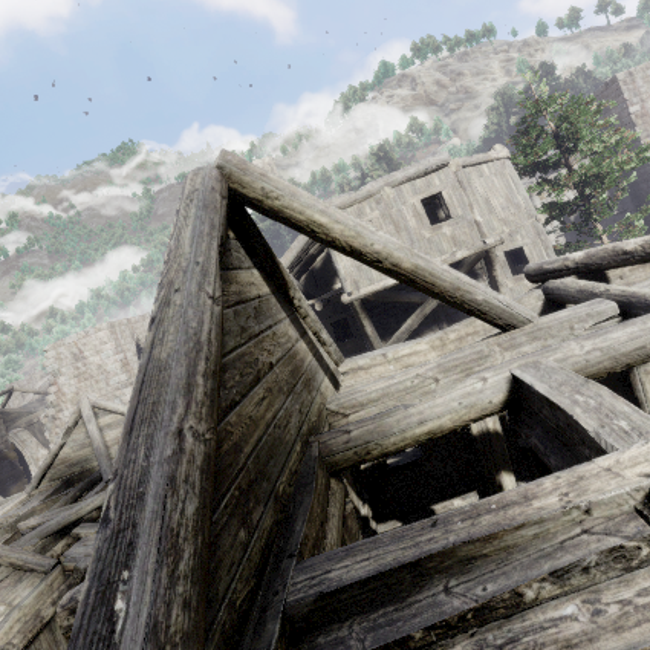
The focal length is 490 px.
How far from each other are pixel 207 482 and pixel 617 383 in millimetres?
9032

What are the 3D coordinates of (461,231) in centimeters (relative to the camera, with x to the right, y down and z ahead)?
(427, -296, 1483)

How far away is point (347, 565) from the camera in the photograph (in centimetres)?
302

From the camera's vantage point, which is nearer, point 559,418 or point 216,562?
point 216,562

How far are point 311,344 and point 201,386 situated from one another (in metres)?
4.78

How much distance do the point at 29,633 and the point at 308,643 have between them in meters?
13.2

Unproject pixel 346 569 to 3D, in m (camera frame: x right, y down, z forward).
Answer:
(0.13, 1.38, 2.98)

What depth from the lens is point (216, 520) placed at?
2.90 m

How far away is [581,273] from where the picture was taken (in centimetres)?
864

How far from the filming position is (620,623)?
2.13 m

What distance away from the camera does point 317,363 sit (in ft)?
24.2

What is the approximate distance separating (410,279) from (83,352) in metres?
30.1

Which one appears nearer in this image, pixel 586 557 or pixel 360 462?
pixel 586 557

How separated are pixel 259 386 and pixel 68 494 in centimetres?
1996

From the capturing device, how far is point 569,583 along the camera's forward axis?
2425mm

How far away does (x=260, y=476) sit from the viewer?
3736 mm

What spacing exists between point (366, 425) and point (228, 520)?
235cm

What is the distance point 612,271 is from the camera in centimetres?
863

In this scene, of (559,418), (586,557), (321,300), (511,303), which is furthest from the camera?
(321,300)

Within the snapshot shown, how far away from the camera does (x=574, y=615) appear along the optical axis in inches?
89.1

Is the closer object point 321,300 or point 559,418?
point 559,418

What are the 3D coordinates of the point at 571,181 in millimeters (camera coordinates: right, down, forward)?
(9270, -5434, 17394)

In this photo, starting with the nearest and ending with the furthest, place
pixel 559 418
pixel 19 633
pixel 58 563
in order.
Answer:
pixel 559 418, pixel 19 633, pixel 58 563
